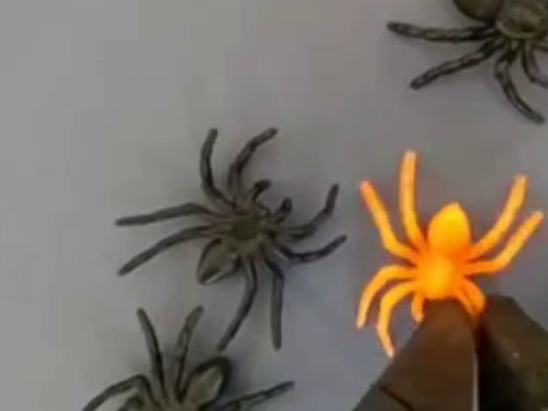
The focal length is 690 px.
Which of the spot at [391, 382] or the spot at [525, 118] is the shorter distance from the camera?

The spot at [391, 382] is nearer.

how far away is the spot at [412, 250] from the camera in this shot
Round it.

The spot at [412, 250] sits about 10 cm away.

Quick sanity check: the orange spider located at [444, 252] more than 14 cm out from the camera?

Nope.

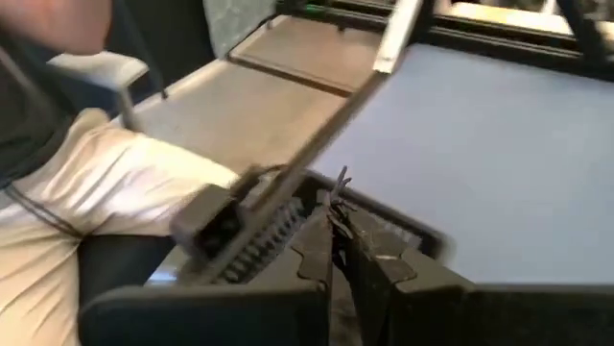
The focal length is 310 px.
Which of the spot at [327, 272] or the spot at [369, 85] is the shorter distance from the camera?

The spot at [327, 272] is nearer.

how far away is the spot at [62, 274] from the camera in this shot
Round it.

The spot at [62, 274] sits about 52 cm away.

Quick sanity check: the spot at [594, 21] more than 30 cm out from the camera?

Yep.

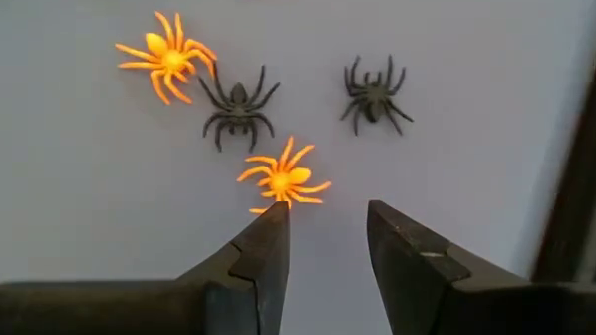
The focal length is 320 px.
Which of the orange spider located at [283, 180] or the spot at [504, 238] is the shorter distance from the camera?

The orange spider located at [283, 180] is nearer.

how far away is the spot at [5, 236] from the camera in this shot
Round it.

The spot at [5, 236] sits about 11 cm away.

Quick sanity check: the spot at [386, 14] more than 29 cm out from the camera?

Nope.

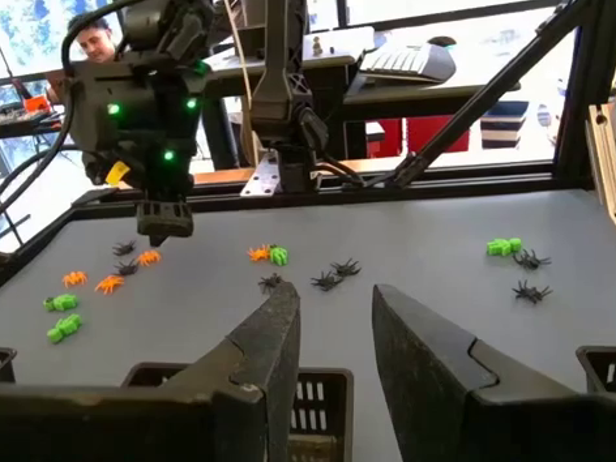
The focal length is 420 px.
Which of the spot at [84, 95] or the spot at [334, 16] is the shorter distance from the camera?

The spot at [84, 95] is nearer.

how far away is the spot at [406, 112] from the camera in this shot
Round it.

The spot at [406, 112] sits about 94 cm away.

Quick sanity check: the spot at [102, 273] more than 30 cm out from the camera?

Yep.

